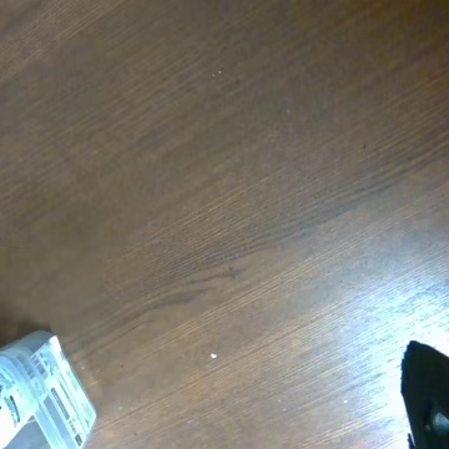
How far forward until the jaws are level with the container at pixel (46, 415)? Tell me briefly. 15.3 cm from the fingertips.
What is the up/down distance the TCP must travel in the tool frame to align with the container at pixel (46, 415)? Tell me briefly. I'd say 20.0 cm down.
How far left or right of the fingertips is the container at pixel (46, 415)? Tell me briefly. 10.4 cm left, approximately.
